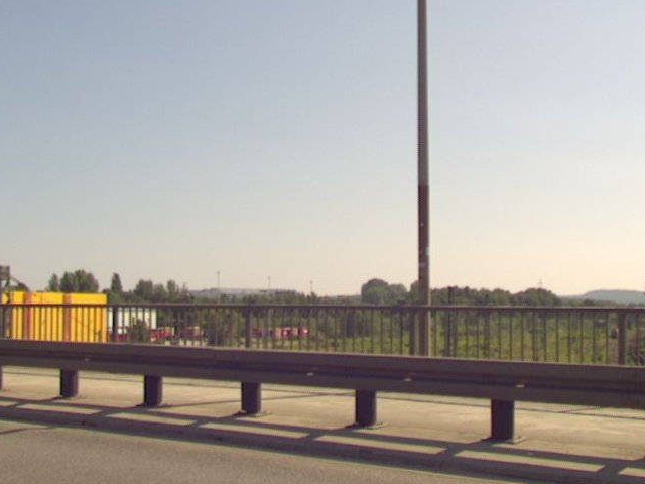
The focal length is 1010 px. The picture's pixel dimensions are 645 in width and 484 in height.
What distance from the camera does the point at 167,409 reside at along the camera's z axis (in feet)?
33.7

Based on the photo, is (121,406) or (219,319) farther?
(219,319)

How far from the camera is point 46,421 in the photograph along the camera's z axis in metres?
10.1

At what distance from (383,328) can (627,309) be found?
2.88 meters

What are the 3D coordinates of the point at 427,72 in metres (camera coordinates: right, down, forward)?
(1.26, -1.97, 12.17)

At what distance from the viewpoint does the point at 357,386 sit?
8554mm

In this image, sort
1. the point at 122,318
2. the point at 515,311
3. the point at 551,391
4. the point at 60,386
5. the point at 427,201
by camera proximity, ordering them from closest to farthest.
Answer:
the point at 551,391 → the point at 515,311 → the point at 427,201 → the point at 60,386 → the point at 122,318

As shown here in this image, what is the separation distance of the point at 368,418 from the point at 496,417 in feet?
4.72

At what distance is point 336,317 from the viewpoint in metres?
12.4

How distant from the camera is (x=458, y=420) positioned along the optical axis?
9205mm

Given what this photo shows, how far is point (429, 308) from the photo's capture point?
1170 cm

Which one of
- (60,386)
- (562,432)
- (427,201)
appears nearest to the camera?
(562,432)

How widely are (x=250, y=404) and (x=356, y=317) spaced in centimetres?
288

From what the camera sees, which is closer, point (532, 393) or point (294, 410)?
point (532, 393)

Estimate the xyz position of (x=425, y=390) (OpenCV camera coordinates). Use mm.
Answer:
(831, 1169, 8131)

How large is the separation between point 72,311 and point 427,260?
19.2 feet

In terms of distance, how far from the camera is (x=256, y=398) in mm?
9540

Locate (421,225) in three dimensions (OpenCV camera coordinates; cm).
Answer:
(118, -19, 1208)

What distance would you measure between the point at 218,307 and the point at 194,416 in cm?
373

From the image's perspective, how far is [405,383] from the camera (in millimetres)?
8248

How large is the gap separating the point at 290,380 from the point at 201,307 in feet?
15.8

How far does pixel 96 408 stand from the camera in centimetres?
1046

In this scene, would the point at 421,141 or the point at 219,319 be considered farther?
the point at 219,319
